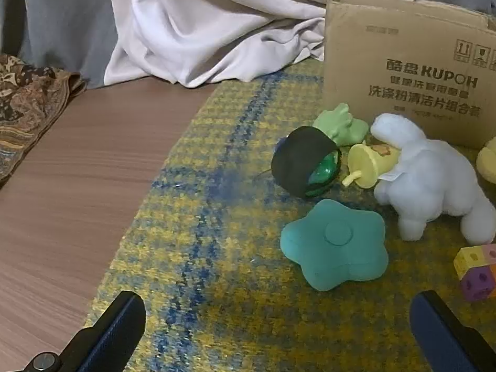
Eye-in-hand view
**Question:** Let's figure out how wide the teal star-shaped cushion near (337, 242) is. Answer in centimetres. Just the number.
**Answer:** 7.8

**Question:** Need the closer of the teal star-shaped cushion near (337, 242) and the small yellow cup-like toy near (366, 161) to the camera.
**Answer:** teal star-shaped cushion

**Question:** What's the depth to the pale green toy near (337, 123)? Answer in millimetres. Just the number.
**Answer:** 325

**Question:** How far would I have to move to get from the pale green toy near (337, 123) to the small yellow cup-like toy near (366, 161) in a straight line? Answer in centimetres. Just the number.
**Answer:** 6.3

